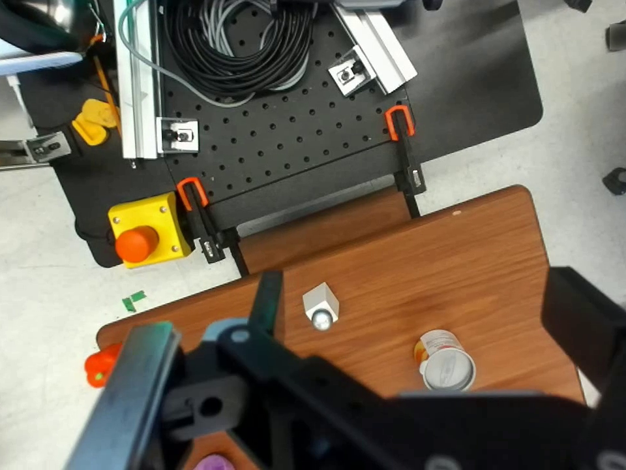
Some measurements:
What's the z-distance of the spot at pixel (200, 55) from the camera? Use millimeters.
555
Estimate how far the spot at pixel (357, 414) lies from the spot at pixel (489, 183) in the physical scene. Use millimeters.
1319
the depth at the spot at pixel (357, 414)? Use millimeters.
82
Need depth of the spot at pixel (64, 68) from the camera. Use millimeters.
582
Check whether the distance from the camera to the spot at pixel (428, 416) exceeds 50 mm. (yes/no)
yes
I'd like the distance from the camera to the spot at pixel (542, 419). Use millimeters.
88
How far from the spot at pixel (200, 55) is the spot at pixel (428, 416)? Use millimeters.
547
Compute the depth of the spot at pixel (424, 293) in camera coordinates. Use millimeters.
631
